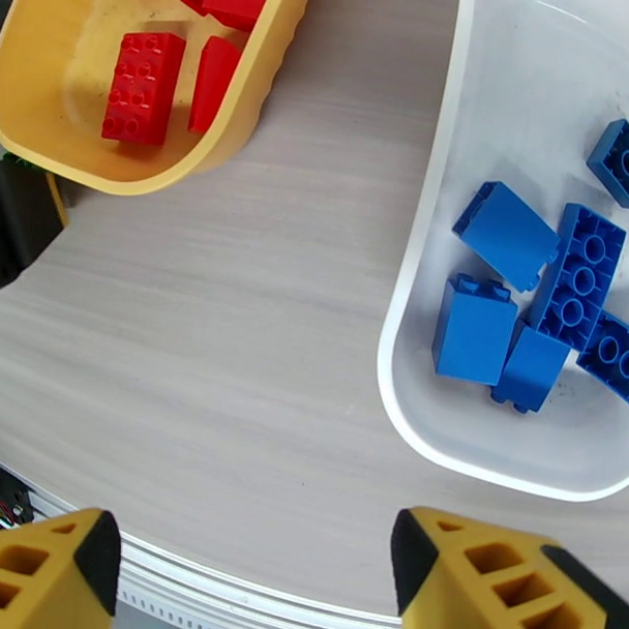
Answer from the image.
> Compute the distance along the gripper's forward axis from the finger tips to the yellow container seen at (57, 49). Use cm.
20.6 centimetres
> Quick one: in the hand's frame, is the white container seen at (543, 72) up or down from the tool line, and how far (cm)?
Up 12.4 centimetres
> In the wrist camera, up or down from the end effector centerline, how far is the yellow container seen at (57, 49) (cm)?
Up 14.1 centimetres
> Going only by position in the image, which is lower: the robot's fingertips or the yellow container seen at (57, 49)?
The robot's fingertips
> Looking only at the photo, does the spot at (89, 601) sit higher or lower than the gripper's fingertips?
Lower
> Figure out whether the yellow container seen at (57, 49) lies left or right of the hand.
Left
